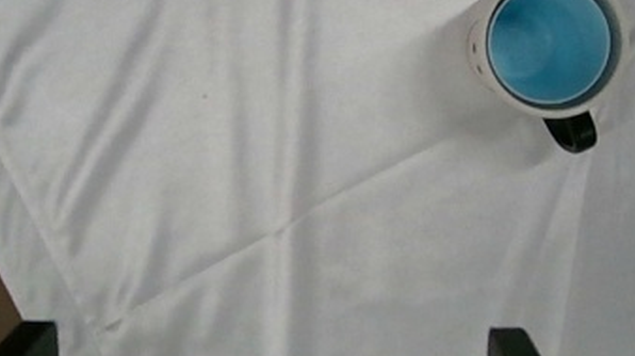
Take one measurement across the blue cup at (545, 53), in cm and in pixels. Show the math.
Physical size ≈ 9.2 cm
Endpoints: (472, 31), (613, 74)
Size in pixels = √((613 − 472)² + (74 − 31)²) = 147 px
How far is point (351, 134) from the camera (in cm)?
54.5
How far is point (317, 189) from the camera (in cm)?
54.7
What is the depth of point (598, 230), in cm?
54.5
